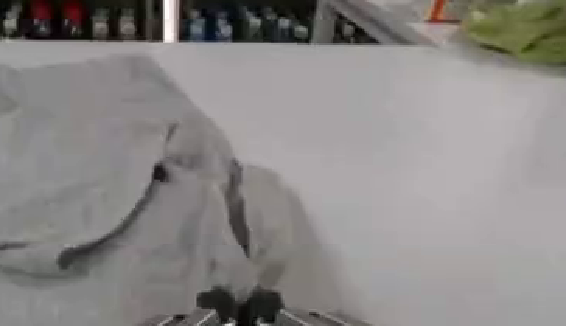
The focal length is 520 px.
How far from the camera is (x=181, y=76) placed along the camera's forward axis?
1.789ft

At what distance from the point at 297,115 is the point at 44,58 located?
0.928ft

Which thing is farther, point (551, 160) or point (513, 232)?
point (551, 160)

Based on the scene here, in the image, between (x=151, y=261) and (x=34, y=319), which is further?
(x=151, y=261)

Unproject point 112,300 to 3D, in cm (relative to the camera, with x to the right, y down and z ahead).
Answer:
(-8.6, 6.9, 24.7)

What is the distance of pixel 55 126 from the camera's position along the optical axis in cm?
40.2

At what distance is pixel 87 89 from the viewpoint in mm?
466

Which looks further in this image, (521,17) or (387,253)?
(521,17)

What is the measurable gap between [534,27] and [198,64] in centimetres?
48.5

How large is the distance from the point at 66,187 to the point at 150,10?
3.408 feet

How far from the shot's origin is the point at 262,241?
12.58 inches

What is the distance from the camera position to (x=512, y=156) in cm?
49.8

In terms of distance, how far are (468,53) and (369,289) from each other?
0.542 metres

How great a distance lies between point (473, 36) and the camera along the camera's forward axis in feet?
2.603

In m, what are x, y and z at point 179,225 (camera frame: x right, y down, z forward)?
(-0.062, 0.038, 0.302)

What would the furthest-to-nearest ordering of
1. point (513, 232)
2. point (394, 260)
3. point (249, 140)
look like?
point (249, 140), point (513, 232), point (394, 260)

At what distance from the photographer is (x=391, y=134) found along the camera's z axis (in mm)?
502

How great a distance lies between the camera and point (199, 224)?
0.303 meters

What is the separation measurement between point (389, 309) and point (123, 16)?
4.273 ft

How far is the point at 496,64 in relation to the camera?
2.406ft

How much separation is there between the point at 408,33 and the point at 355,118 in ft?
1.305

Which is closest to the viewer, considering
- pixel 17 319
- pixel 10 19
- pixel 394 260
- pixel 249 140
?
pixel 17 319

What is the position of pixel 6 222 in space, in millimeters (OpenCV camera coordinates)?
(-165, 35, 290)
